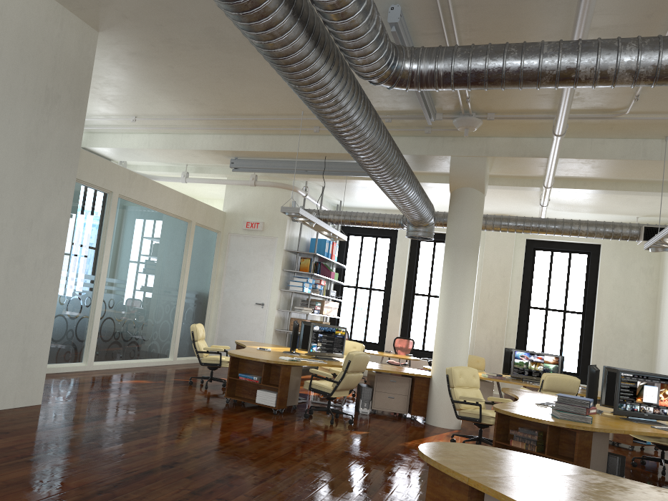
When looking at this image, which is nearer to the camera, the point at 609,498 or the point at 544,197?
the point at 609,498

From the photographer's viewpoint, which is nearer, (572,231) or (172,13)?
(172,13)

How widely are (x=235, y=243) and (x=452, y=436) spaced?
24.3ft

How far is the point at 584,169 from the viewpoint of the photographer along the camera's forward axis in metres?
10.4

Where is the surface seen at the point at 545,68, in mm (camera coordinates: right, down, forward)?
(1519, -1338, 5021)

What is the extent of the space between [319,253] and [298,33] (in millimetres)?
11099

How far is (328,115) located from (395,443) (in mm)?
4254

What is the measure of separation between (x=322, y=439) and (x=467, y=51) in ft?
15.1

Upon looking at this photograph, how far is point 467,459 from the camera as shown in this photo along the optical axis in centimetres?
389

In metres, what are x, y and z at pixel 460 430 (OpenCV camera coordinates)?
(1.86, 2.72, 10.08)

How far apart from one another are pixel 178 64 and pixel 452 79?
13.9 feet

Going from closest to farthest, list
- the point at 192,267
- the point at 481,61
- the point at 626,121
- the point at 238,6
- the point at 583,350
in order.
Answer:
the point at 238,6 → the point at 481,61 → the point at 626,121 → the point at 192,267 → the point at 583,350

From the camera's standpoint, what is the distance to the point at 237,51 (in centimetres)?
756

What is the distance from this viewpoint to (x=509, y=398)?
31.9 feet

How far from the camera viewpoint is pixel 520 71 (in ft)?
16.6

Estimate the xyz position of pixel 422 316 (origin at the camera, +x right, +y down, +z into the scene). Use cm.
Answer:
(307, 235, 2348)

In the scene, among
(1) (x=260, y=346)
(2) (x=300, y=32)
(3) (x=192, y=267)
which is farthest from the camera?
(3) (x=192, y=267)

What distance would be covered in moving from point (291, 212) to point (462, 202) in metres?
2.76

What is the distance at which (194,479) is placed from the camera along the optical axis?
197 inches

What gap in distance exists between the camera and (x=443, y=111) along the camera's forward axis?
9140 millimetres

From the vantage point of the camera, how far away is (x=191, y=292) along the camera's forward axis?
13507mm

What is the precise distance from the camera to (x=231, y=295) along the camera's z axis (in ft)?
47.3

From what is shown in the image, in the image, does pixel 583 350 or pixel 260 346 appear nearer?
pixel 260 346
